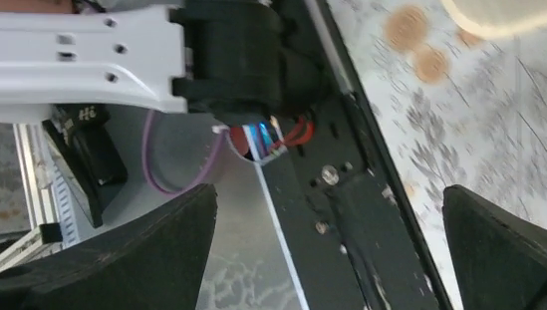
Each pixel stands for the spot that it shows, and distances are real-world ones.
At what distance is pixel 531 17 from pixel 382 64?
122 millimetres

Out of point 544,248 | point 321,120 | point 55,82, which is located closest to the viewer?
point 544,248

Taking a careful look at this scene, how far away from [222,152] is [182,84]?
0.20 meters

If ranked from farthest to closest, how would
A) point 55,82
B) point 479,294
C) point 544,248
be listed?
point 55,82, point 479,294, point 544,248

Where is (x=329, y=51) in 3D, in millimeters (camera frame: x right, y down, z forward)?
(52, -96, 395)

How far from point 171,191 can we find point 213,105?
0.817ft

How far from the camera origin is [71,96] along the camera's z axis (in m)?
0.28

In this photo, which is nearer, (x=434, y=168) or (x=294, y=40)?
(x=434, y=168)

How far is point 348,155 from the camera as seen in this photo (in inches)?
14.68

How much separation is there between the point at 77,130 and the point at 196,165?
18.1 cm

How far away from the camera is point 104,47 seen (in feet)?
0.89

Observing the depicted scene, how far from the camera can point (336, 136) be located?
38.2 cm

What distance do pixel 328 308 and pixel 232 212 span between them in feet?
0.46

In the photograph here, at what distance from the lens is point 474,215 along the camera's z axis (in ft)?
0.36

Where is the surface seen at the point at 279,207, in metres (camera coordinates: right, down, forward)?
(0.007, 0.051, 0.425)

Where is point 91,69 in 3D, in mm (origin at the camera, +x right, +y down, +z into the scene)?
(-107, -51, 271)

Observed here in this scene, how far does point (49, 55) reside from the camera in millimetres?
266

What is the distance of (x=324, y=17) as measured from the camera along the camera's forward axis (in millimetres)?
401

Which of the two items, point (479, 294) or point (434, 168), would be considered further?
point (434, 168)

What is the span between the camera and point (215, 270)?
47.7 centimetres

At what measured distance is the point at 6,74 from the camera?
262 millimetres

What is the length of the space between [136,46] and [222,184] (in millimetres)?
222

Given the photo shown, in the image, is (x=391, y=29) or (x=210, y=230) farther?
(x=391, y=29)
